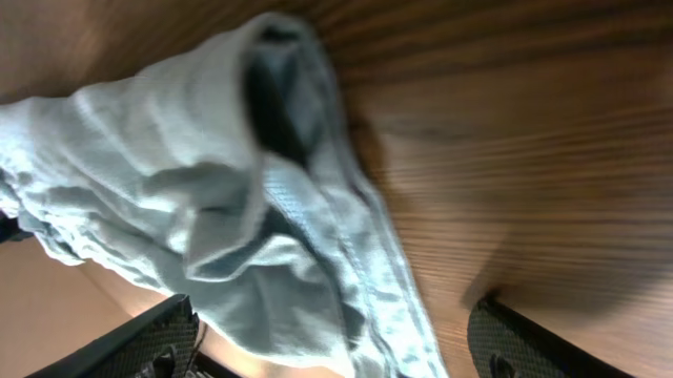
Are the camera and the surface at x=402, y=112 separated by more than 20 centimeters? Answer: Nope.
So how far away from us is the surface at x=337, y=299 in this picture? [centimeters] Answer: Depth: 11.7 centimeters.
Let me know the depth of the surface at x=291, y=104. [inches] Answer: 3.3 inches or so.
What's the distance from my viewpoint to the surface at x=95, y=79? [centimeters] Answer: 14.4 centimeters or so.
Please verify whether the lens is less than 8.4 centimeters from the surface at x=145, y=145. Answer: Nope.
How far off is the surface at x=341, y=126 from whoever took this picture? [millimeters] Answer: Maybe 83 millimeters.
